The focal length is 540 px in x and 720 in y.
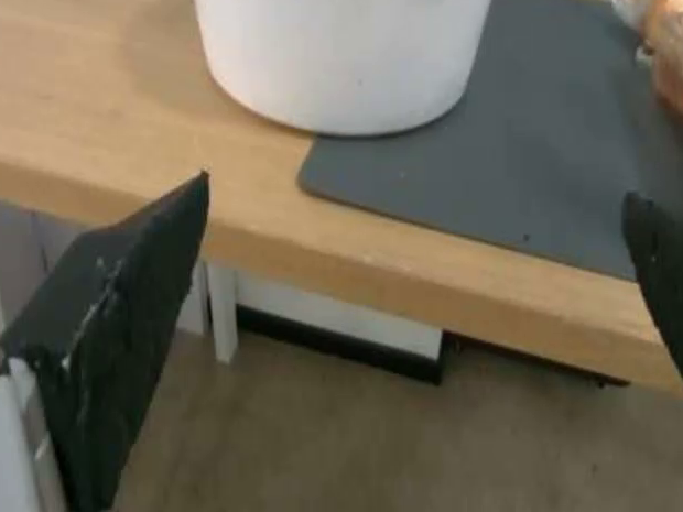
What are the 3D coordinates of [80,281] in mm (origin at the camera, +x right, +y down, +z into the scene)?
(-43, 3, 90)

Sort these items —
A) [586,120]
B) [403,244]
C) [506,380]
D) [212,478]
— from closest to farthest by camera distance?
[403,244], [586,120], [212,478], [506,380]

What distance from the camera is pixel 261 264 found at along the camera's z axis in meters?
0.292

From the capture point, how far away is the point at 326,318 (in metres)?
1.241

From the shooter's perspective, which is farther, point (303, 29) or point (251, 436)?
point (251, 436)

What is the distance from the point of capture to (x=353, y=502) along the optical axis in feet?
3.449

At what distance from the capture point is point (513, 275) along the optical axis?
0.873 ft

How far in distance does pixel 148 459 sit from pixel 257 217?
2.976 ft

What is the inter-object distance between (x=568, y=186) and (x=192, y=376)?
1032 mm

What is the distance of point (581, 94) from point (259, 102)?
0.244m

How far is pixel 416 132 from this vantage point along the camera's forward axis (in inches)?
13.55

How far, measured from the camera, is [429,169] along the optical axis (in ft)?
1.040

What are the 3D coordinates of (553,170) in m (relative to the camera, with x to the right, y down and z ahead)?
(0.133, -0.040, 0.326)

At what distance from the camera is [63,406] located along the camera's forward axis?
7.8 cm

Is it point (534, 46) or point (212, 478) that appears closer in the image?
point (534, 46)

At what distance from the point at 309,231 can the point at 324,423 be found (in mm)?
909

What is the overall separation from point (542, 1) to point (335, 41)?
0.332m

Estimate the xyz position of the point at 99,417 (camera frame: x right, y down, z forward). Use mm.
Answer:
(-38, 19, 87)

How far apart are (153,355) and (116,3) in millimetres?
427

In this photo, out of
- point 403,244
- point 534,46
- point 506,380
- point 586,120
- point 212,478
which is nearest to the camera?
point 403,244

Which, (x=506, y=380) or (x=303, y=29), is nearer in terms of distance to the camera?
(x=303, y=29)

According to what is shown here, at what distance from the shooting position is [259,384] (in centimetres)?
120.9

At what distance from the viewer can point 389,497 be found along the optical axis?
1.061m
